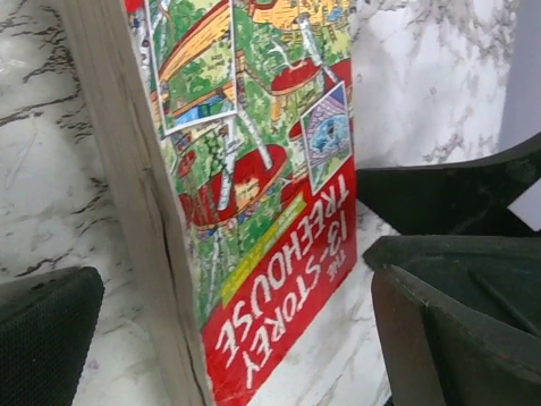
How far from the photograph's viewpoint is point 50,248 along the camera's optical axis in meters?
0.137

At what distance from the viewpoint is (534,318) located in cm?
17.3

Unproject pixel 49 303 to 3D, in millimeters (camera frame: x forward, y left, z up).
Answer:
(111, 51, -23)

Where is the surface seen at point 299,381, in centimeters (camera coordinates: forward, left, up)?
(28.0, -1.7, -10.3)

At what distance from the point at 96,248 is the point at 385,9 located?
0.215 m

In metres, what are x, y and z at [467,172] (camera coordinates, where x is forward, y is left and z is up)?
(0.262, -0.104, 0.016)

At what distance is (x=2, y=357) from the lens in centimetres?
8.9

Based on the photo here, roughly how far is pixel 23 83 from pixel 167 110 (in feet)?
0.119

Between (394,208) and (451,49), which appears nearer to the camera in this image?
(394,208)

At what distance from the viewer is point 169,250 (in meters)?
0.145

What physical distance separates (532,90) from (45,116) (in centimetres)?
60.0

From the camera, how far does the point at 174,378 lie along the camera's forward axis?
7.06 inches

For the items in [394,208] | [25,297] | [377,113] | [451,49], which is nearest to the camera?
[25,297]

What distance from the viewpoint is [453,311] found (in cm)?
10.5

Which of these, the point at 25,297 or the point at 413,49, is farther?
the point at 413,49

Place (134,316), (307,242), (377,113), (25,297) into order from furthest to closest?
(377,113) > (307,242) > (134,316) > (25,297)

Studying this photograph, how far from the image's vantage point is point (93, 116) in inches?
5.41

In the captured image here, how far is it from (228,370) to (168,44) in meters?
0.115

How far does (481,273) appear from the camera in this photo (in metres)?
0.171

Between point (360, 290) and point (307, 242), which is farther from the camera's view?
point (360, 290)

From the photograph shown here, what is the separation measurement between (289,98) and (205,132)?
5.0cm

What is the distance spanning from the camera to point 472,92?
1.497 ft

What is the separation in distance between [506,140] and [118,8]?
1.967ft
